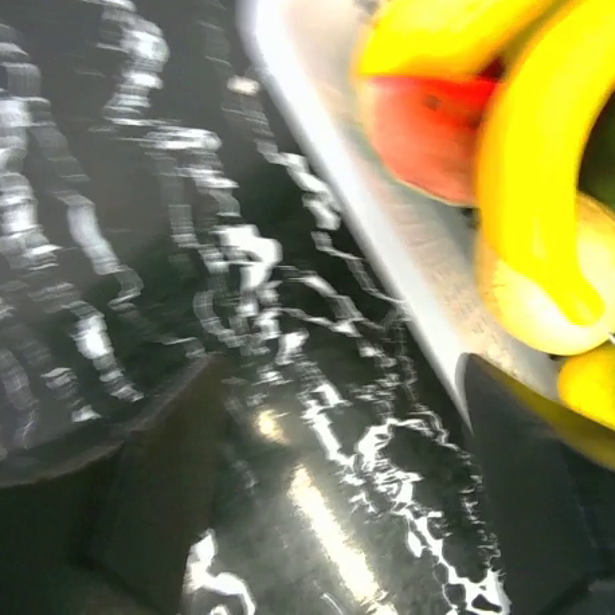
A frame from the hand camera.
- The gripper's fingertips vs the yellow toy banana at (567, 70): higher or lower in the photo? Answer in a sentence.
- The gripper's fingertips are lower in the photo.
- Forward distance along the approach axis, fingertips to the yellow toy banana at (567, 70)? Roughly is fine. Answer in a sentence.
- The yellow toy banana at (567, 70) is 0.11 m ahead.
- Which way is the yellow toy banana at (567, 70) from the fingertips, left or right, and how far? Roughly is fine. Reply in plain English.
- Roughly 0.08 m to the right for the yellow toy banana at (567, 70).
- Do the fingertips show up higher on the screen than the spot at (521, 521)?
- Yes.
